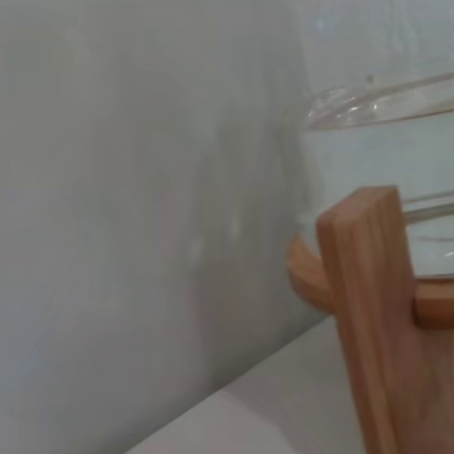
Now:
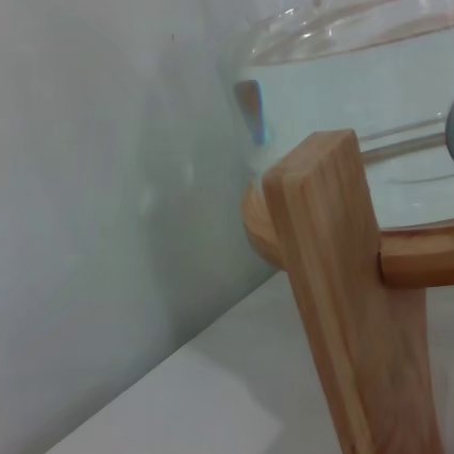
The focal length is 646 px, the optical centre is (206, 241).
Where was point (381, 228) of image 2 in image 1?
[416, 275]
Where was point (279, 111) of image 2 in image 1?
[329, 169]
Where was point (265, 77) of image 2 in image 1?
[318, 141]
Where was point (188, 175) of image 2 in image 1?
[233, 231]
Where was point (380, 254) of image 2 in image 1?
[414, 297]
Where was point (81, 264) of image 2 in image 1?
[132, 303]
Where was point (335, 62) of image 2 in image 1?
[381, 130]
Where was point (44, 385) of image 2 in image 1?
[89, 414]
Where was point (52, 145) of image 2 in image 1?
[117, 193]
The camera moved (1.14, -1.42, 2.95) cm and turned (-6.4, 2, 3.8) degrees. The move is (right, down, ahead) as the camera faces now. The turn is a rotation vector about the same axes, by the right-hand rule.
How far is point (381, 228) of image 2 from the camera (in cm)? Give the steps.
Match in image 1: (416, 275)
Lens distortion: small
With the camera's turn undone = (416, 275) rotated by (6.4, -2, -3.8) degrees = (391, 190)
Disparity in y = 190 - 228 = -38 px
Pixels from centre = 190 - 241 = -51 px
Depth = (focal length · move down - pixels from centre · move ahead) / disparity = (646 · (-1.42) - (-51) · 2.95) / (-38) = (-917.32 - (-150.45)) / (-38) = -766.87 / (-38) = 20.2 cm
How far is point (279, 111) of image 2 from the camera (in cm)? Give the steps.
Match in image 1: (329, 169)
Lens distortion: small
With the camera's turn undone = (329, 169) rotated by (6.4, -2, -3.8) degrees = (300, 88)
Disparity in y = 88 - 111 = -23 px
Pixels from centre = 88 - 241 = -153 px
Depth = (focal length · move down - pixels from centre · move ahead) / disparity = (646 · (-1.42) - (-153) · 2.95) / (-23) = (-917.32 - (-451.35)) / (-23) = -465.97 / (-23) = 20.3 cm
